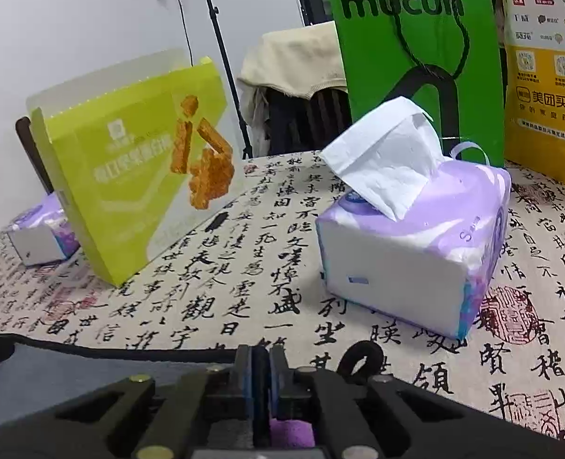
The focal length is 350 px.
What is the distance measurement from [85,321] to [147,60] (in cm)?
27.4

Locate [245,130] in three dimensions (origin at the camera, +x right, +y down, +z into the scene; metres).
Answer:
(-0.171, -0.476, 1.624)

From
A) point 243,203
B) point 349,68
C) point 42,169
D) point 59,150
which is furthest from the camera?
point 42,169

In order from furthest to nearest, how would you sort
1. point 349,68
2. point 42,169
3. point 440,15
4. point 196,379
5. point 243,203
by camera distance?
1. point 42,169
2. point 243,203
3. point 349,68
4. point 440,15
5. point 196,379

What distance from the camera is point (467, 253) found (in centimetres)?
15.6

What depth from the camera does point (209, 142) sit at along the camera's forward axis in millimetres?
376

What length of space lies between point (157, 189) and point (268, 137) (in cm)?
98.0

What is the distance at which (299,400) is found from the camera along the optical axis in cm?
8.3

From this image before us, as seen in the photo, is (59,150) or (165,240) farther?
(165,240)

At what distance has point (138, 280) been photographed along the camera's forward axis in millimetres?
308

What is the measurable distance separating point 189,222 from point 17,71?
2.756 feet

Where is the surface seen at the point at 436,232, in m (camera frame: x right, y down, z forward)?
(0.080, 0.000, 0.169)

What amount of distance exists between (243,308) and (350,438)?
0.632 ft

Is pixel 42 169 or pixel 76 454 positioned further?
pixel 42 169

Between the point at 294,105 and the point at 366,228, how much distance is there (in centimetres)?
108.5

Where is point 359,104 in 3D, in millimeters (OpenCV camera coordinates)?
(84, -136, 356)

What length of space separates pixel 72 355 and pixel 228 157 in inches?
10.88

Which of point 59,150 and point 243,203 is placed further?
point 243,203

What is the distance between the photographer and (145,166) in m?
0.309

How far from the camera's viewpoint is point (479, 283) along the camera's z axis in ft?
0.536

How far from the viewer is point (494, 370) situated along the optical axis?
0.506 ft

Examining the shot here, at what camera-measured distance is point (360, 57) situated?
32.2 centimetres

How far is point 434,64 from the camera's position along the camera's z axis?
0.981ft
